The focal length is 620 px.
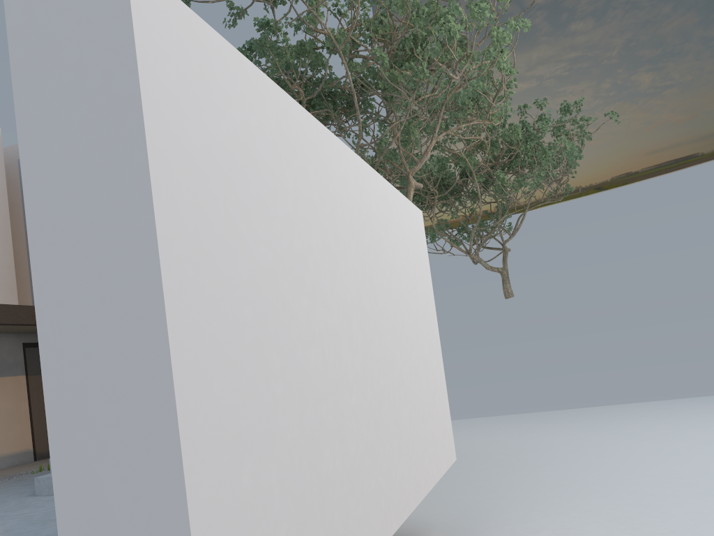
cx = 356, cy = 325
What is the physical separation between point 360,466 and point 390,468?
533 mm

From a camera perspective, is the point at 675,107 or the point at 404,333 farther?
the point at 675,107

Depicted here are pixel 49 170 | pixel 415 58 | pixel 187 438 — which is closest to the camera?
pixel 187 438

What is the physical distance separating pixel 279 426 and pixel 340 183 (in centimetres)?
170

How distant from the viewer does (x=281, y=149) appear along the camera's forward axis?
282 centimetres

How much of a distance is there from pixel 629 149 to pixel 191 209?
1742 centimetres

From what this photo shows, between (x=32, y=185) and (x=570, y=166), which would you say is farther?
(x=570, y=166)

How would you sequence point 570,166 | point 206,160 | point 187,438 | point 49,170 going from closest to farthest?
1. point 187,438
2. point 49,170
3. point 206,160
4. point 570,166

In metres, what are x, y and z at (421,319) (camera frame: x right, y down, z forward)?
(0.54, -0.06, 5.16)

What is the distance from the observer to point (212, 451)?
1.94 metres

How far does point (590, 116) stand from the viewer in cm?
1748

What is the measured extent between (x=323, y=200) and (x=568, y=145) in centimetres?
918

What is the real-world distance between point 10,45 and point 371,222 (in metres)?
2.44

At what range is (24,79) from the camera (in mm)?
1998

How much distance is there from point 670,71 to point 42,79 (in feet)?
58.4

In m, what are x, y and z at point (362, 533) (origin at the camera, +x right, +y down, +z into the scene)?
(0.03, 1.04, 3.11)

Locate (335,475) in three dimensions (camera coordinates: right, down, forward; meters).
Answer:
(-0.10, 0.70, 2.88)

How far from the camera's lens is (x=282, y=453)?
240 cm

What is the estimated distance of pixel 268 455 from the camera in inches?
90.0

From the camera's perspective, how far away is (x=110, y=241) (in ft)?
6.17

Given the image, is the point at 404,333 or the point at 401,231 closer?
the point at 404,333

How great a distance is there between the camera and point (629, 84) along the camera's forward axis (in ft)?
55.0

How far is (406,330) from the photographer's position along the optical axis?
182 inches
